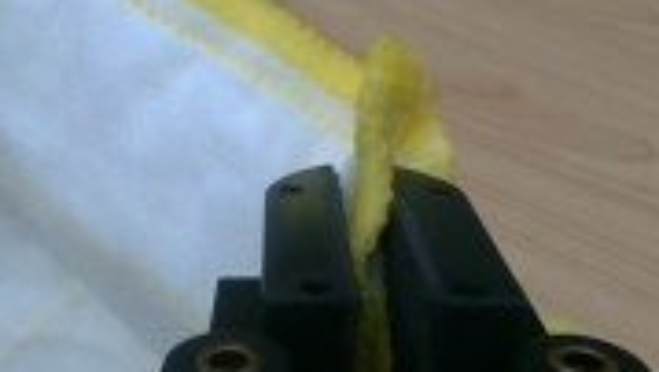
Locate the cloth with one point.
(86, 75)
